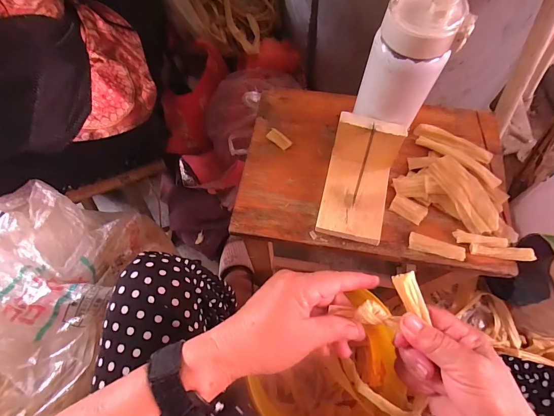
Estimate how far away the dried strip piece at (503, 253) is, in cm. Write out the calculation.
Edges: (469, 250), (535, 255)
Physical size ≈ 7.6 cm
Size in the image = √((535 − 469)² + (255 − 250)²) = 66 px
Focal length ≈ 330 px
Distance from the camera = focal length × physical size / size in the image = 330 × 7.6 / 66 = 38.0 cm
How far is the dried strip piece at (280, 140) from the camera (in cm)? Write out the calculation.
Edges: (268, 131), (290, 147)
Physical size ≈ 3.7 cm
Size in the image = √((290 − 268)² + (147 − 131)²) = 27 px
Distance from the camera = focal length × physical size / size in the image = 330 × 3.7 / 27 = 45.2 cm
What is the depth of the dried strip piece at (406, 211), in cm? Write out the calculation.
Edges: (391, 200), (425, 217)
Physical size ≈ 4.6 cm
Size in the image = √((425 − 391)² + (217 − 200)²) = 38 px
Distance from the camera = focal length × physical size / size in the image = 330 × 4.6 / 38 = 39.9 cm
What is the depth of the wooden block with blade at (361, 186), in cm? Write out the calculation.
Edges: (376, 120), (345, 239)
Physical size ≈ 14.4 cm
Size in the image = √((376 − 345)² + (239 − 120)²) = 123 px
Distance from the camera = focal length × physical size / size in the image = 330 × 14.4 / 123 = 38.6 cm
